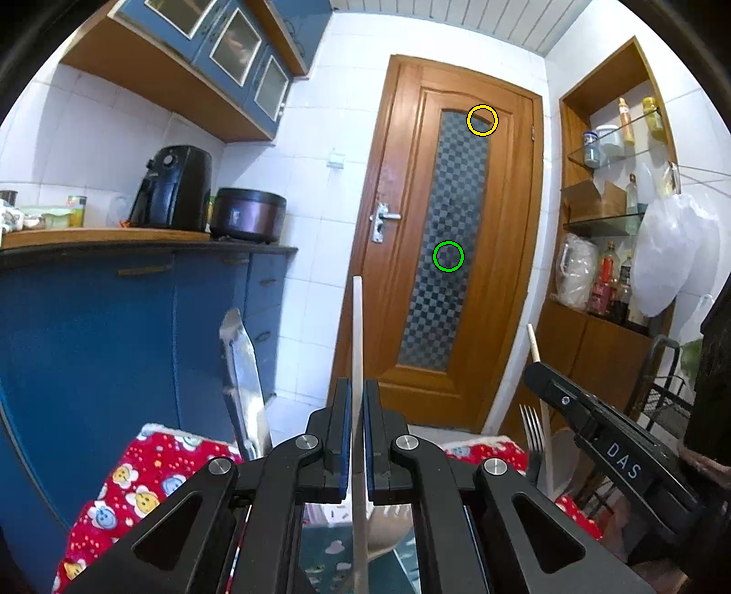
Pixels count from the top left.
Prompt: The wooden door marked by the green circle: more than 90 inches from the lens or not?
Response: no

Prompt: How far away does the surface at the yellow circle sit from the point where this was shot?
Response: 42.0 inches

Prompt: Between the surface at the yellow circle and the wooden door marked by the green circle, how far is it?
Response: 29.3 inches

